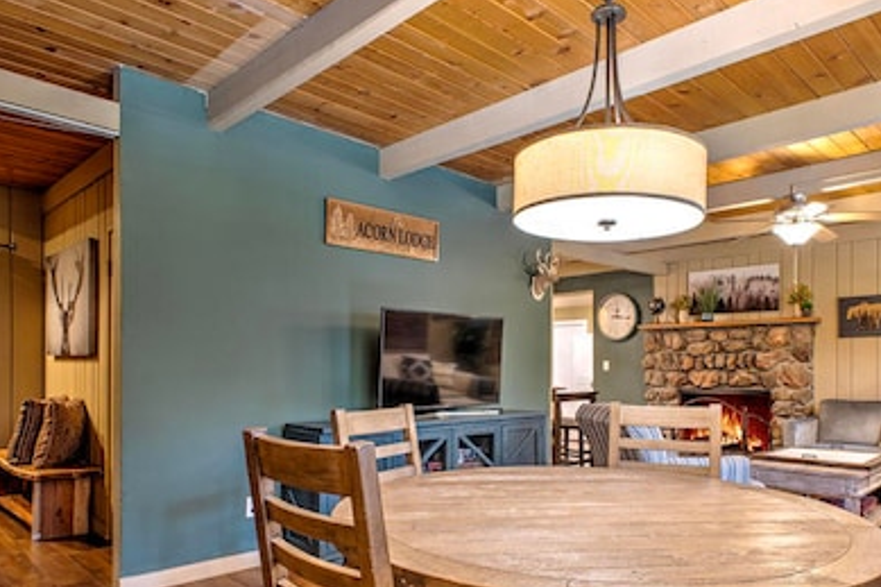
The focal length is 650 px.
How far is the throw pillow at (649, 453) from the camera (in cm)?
384.9
